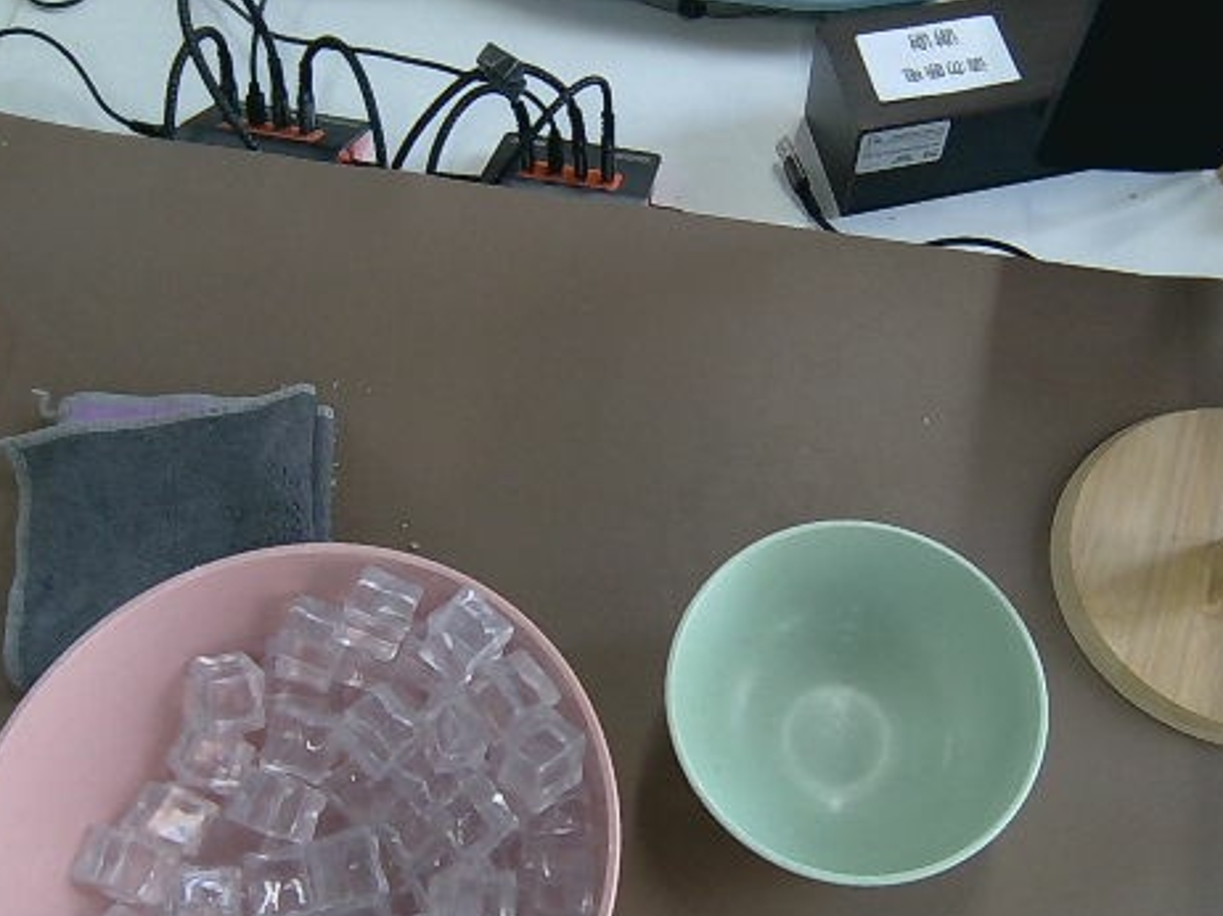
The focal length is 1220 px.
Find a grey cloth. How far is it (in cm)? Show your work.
Location: (144, 491)
Edges: (18, 557), (324, 405)
Size in pixels = √((324 − 18)² + (557 − 405)²) = 342 px
True size ≈ 13.7 cm
Distance = focal length × true size ÷ size in pixels = 1220 × 13.7 ÷ 342 = 48.9 cm
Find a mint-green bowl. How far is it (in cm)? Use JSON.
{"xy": [856, 689], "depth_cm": 47.8}
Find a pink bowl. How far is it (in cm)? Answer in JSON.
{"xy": [91, 729], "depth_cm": 40.6}
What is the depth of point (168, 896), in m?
0.41
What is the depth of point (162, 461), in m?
0.51
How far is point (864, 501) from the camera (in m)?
0.52
